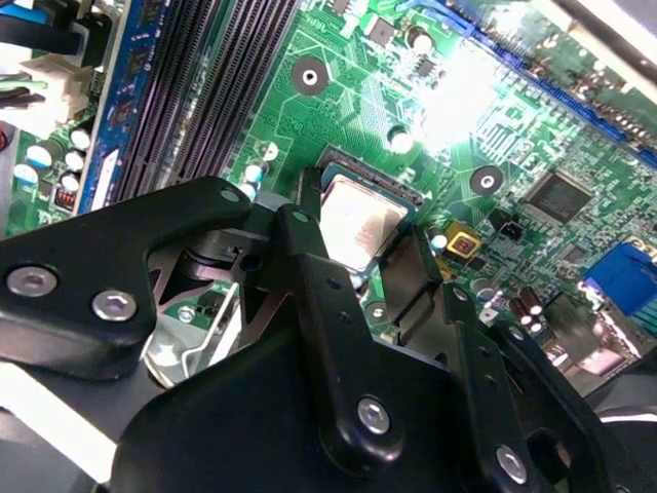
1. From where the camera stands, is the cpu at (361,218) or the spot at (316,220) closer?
That's the spot at (316,220).
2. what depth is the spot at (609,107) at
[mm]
Roughly 95 mm from the viewpoint.
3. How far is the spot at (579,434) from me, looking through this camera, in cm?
It's about 9.0 cm away.
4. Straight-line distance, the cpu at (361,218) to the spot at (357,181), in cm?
approx 1.5 cm
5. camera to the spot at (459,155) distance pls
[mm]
The spot at (459,155) sits about 146 mm away.
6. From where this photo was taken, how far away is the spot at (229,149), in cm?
Roughly 14.4 cm.
